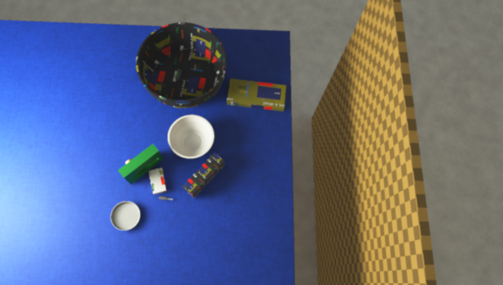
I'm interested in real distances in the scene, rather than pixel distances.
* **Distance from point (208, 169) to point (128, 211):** 0.25 m
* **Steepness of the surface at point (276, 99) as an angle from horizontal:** 0°
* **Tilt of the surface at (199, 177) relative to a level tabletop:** 0°
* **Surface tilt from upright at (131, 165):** 89°
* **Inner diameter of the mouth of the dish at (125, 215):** 0.08 m
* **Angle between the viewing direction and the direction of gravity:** 19°
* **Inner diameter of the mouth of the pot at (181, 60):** 0.25 m
